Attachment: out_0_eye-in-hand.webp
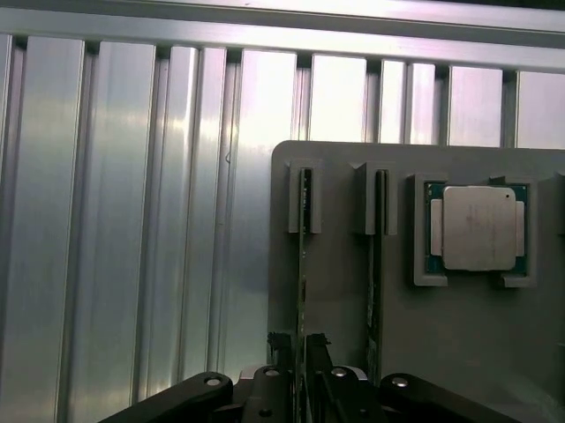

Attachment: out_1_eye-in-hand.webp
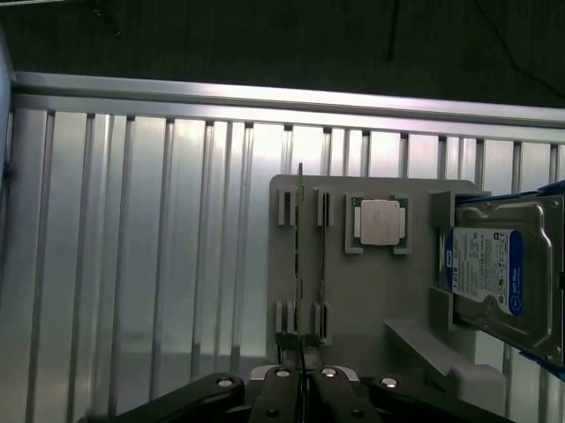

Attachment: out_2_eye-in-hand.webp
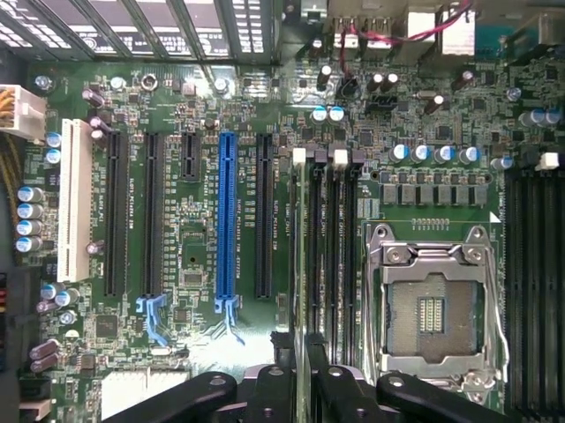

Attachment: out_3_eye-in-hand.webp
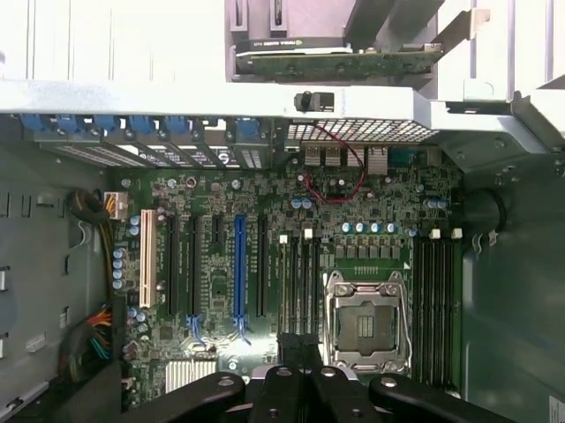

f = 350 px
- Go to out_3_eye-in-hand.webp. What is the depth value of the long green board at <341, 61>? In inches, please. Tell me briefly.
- Depth: 10.7 inches.
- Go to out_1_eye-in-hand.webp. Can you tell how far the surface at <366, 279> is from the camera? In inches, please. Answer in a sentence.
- The camera is 13.4 inches from the surface at <366, 279>.
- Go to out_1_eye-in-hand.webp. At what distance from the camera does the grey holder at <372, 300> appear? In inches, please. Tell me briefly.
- Depth: 13.4 inches.
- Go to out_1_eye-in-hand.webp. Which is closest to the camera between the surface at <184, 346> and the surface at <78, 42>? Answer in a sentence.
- The nearer one is the surface at <184, 346>.
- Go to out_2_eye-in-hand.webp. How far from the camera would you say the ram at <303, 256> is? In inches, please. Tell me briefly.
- Somewhere near 7.7 inches.
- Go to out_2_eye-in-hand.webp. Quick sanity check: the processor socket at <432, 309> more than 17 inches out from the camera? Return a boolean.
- False
